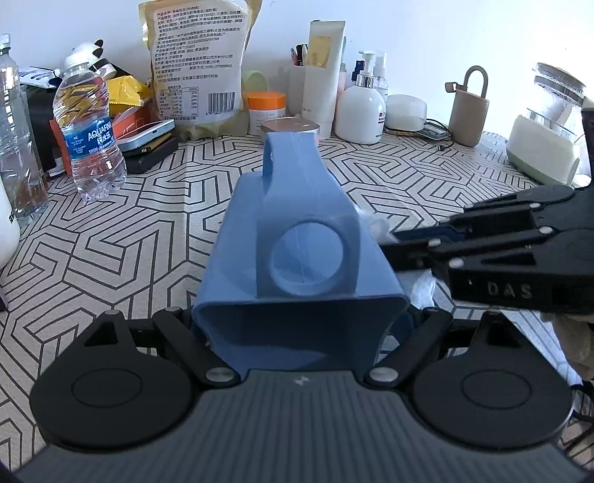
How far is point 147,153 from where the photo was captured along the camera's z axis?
271 millimetres

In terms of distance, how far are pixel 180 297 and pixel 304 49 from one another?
0.41m

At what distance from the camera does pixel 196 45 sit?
0.845 feet

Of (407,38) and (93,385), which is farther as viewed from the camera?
(407,38)

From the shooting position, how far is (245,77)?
0.38 meters

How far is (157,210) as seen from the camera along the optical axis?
221 millimetres

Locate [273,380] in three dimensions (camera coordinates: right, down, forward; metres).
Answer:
(-0.006, 0.033, 0.060)

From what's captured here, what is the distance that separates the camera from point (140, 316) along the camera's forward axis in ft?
0.45

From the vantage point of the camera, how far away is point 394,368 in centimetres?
6.4

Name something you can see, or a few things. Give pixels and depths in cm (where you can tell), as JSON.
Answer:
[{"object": "patterned tabletop", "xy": [111, 238], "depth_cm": 18.6}, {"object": "blue container", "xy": [297, 256]}]

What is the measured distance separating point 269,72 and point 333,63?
0.525ft

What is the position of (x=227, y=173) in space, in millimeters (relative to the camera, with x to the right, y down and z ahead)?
(-74, -71, 280)

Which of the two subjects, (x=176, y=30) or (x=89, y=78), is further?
(x=176, y=30)

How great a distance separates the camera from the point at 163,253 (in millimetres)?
180

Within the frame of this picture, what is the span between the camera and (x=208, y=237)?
0.650 feet

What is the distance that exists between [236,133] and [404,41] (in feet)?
1.35

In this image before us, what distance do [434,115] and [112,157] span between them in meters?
0.63

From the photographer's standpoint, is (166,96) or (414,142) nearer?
(166,96)
